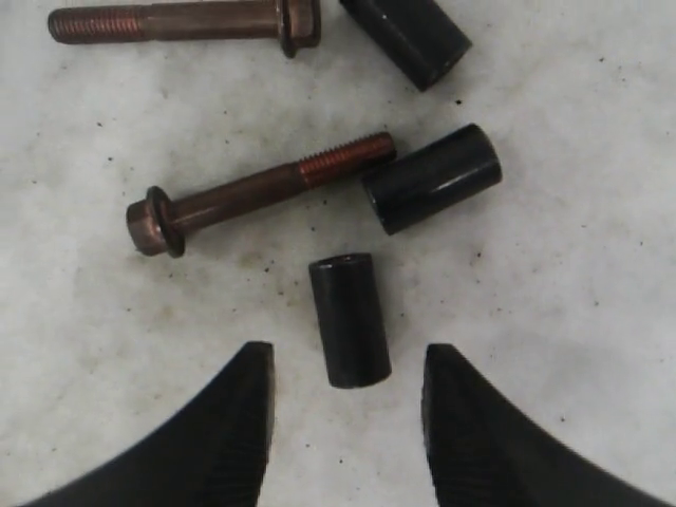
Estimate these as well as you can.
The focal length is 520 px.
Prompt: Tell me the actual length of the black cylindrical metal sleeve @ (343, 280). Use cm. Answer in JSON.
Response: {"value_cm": 3.3}

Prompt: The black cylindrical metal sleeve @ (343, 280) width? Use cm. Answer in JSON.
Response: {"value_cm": 1.6}

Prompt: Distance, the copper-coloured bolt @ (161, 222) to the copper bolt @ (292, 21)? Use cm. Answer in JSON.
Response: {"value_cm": 6.1}

